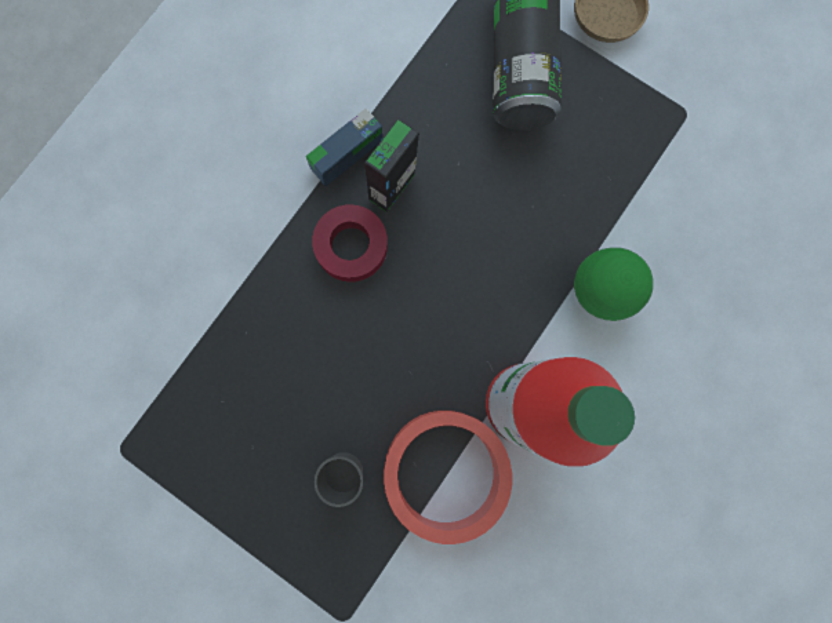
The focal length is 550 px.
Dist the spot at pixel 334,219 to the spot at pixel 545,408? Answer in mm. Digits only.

226

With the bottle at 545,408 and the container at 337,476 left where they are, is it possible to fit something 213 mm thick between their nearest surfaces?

no

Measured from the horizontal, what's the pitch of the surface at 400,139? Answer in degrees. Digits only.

1

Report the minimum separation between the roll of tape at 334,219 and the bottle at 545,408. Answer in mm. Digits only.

129

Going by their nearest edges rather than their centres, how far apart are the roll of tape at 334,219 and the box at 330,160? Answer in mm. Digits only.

26

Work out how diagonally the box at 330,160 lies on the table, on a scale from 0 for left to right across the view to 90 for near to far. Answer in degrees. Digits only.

41

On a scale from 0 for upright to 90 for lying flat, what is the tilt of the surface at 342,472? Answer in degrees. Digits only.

90

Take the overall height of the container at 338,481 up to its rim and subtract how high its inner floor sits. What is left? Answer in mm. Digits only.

36

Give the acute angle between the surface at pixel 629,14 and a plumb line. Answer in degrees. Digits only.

88

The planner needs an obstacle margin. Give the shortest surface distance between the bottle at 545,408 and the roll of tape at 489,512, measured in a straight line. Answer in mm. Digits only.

4

